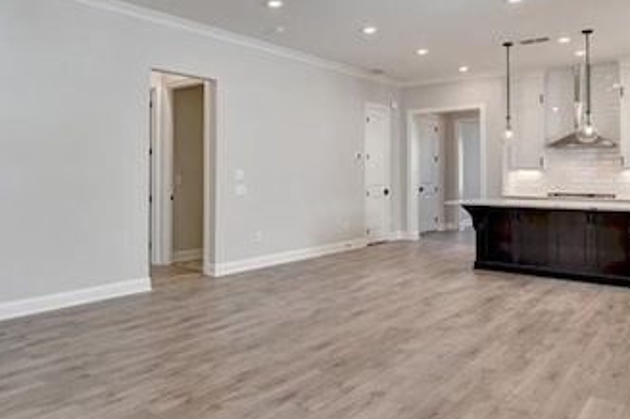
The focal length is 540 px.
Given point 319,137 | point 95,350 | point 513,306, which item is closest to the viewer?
point 95,350

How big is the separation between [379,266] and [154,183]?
10.5ft

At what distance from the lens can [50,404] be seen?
2960 millimetres

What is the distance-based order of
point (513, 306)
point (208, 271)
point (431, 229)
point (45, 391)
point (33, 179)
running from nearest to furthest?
point (45, 391), point (33, 179), point (513, 306), point (208, 271), point (431, 229)

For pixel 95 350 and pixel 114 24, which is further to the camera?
pixel 114 24

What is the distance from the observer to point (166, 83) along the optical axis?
6.82 m

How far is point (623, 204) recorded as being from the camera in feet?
22.8

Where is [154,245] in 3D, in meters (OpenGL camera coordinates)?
(-2.21, -0.47, -7.15)

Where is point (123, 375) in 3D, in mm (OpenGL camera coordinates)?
(-1226, -1041, -3398)

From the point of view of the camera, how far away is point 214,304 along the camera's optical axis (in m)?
5.20

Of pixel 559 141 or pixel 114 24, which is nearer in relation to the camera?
pixel 114 24

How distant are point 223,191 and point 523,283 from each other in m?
3.63

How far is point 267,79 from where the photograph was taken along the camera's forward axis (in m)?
7.14

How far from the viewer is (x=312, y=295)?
18.8 ft

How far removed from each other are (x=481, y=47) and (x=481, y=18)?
1.52 m

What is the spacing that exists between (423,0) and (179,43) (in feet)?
8.79

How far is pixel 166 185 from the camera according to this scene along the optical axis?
691 centimetres

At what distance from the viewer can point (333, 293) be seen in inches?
230

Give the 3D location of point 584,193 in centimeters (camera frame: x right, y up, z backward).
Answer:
(411, 32, -901)

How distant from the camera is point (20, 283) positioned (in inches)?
178

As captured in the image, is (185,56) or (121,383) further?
(185,56)

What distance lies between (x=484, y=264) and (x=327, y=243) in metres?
2.24

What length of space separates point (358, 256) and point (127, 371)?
5.12 metres
